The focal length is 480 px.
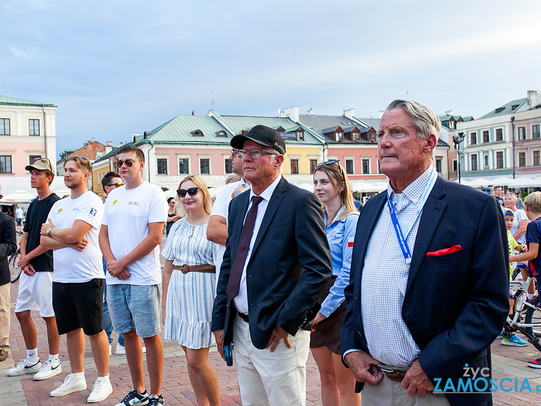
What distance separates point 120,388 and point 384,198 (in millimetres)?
3546

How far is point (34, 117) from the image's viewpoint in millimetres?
46974

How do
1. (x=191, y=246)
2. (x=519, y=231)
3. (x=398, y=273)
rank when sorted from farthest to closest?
1. (x=519, y=231)
2. (x=191, y=246)
3. (x=398, y=273)

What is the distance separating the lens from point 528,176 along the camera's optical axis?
53601 mm

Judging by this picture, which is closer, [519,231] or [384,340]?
[384,340]

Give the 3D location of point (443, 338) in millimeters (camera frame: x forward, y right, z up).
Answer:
(1989, 721, -565)

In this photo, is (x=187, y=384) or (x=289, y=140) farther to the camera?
(x=289, y=140)

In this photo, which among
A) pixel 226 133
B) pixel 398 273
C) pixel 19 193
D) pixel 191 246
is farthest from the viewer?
pixel 226 133

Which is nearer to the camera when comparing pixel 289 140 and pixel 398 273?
pixel 398 273

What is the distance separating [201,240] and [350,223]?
1.21 meters

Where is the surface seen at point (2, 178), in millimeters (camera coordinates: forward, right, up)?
(45279, -25761, 2400)

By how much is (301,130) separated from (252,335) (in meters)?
47.7

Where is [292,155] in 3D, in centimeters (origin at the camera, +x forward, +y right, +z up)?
(4855, 223, 484)

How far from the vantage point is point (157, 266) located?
14.3ft

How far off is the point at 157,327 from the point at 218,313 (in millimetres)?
1440

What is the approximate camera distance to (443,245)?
79.9 inches

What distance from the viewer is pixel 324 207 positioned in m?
4.24

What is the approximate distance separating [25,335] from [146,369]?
1.40 meters

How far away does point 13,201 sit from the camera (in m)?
28.8

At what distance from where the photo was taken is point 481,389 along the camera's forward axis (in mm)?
2045

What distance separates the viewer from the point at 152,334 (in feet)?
13.7

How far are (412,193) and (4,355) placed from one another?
5.51 meters

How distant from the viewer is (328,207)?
12.4 ft
